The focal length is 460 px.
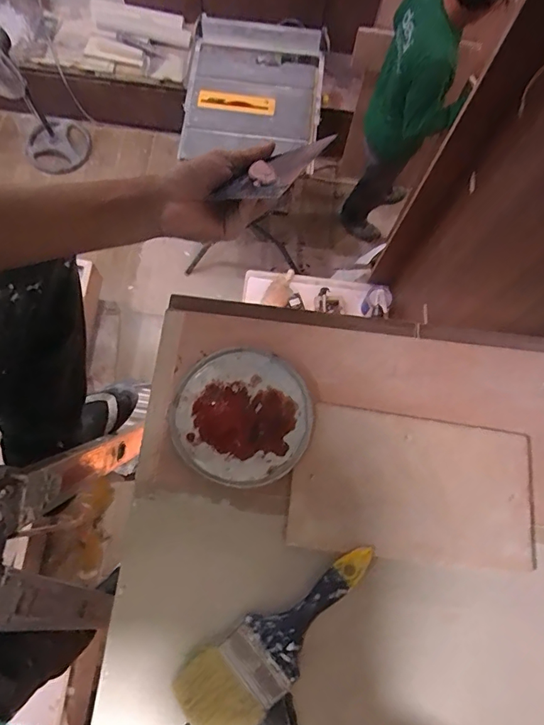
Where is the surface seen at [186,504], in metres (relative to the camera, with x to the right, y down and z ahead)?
(-0.094, 0.156, 0.509)

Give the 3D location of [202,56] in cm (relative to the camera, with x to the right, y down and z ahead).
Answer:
(-27.0, -119.0, 180.7)

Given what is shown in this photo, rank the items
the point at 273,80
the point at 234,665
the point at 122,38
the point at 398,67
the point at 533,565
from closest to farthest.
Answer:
1. the point at 234,665
2. the point at 533,565
3. the point at 398,67
4. the point at 273,80
5. the point at 122,38

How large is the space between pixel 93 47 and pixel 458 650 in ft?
8.078

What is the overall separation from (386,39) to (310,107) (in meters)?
0.322

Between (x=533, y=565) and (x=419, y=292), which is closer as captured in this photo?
(x=533, y=565)

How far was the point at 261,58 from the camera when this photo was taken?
1.966 m

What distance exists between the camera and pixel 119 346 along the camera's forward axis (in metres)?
2.411

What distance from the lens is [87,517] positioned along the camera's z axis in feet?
7.542

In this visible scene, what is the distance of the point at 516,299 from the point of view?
1160mm

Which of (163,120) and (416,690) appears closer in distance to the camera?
(416,690)

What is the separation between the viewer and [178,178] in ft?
1.417

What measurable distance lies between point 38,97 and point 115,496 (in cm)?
196.7

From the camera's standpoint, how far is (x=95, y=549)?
7.374 ft

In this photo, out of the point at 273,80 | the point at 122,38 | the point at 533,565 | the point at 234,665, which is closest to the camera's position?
the point at 234,665

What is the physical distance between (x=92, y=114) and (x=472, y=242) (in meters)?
1.843

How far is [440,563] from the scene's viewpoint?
0.473 m

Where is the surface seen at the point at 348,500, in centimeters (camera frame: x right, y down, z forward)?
(8.2, 14.7, 49.5)

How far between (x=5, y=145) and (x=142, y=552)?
257.2cm

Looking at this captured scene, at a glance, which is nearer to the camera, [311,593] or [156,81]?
[311,593]

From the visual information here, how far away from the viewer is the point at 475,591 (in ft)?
1.552

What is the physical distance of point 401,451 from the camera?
20.15 inches

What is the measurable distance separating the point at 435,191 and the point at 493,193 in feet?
0.924
